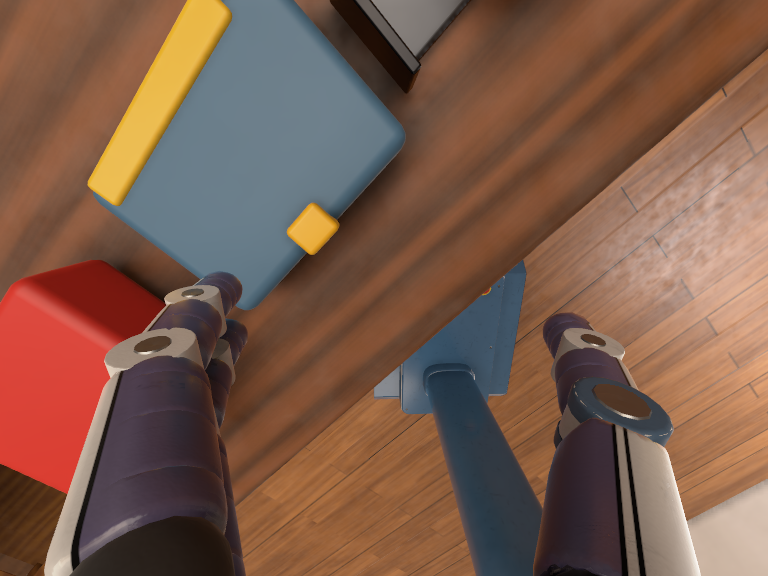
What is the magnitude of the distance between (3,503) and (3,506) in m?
0.023

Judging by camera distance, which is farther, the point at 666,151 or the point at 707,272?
the point at 707,272

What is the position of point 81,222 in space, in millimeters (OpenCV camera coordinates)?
(-269, -58, 253)

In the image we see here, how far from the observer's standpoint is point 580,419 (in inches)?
2.82

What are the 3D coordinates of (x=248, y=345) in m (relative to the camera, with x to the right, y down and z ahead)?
(-0.144, 0.061, 0.301)

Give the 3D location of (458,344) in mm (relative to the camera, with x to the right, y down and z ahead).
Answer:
(251, 190, 956)

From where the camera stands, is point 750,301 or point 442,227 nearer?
point 442,227

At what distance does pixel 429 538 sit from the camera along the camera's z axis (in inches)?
68.28

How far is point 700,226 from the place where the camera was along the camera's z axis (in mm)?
1123

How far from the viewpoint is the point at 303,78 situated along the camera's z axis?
0.551 feet

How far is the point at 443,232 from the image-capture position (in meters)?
0.267

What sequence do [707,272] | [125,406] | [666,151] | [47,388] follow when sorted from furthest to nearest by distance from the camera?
[707,272] > [666,151] > [47,388] > [125,406]

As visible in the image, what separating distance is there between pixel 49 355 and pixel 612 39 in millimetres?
487

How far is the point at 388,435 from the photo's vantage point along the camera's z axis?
143.8cm

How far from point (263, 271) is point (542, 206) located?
9.80 inches

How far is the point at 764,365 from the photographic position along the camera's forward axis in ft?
4.500

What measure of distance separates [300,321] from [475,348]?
0.797m

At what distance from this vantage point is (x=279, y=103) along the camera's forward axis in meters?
0.172

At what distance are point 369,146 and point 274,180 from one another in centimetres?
6.6

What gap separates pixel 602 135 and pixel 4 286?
0.564 metres

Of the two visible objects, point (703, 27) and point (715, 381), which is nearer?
point (703, 27)

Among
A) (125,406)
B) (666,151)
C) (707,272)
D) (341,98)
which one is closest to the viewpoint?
(125,406)

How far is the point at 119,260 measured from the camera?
0.871ft
